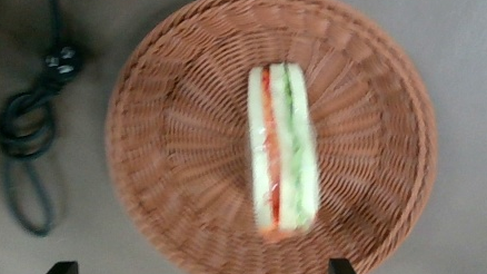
Prompt: 2.5 cm: is the sandwich wider than that? Write 1 for yes and 0 for no.
Response: 1

Prompt: Next: the basket or the sandwich, which is closer to the camera?
Response: sandwich

Prompt: How far are the basket at column 177, row 118 and the sandwich at column 282, row 152 from each other, in cm? Digits only.
Response: 13.2

